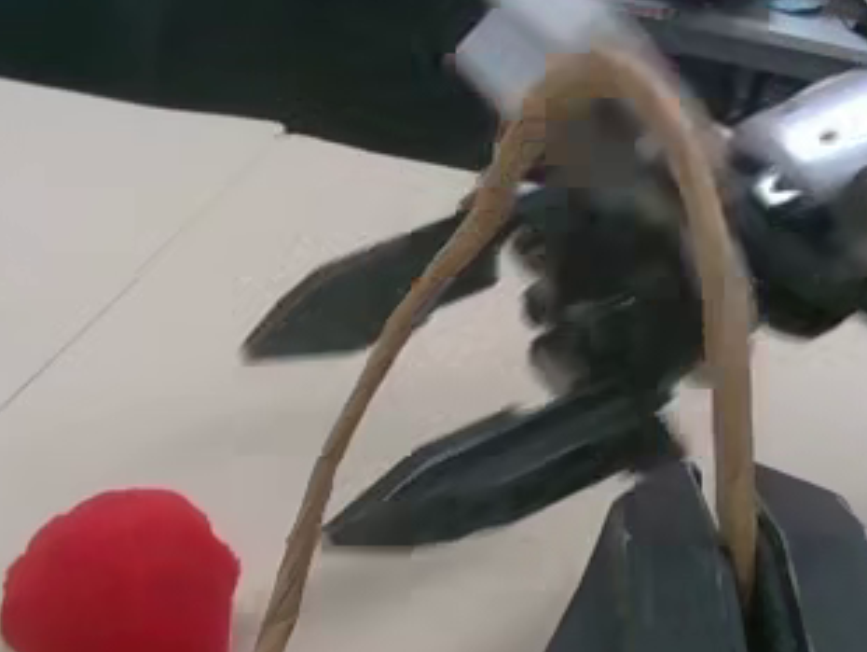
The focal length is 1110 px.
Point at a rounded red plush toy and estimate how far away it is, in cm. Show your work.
Position in the image: (121, 591)
Edges: (34, 540), (228, 646)
Span in pixels = √((228 - 34)² + (646 - 540)²) = 221 px
Actual span ≈ 6.0 cm
Distance = focal length · actual span / span in pixels = 1110 · 6.0 / 221 = 30.1 cm
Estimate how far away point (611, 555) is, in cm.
7.8
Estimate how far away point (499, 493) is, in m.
0.245
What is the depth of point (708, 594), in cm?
7.2
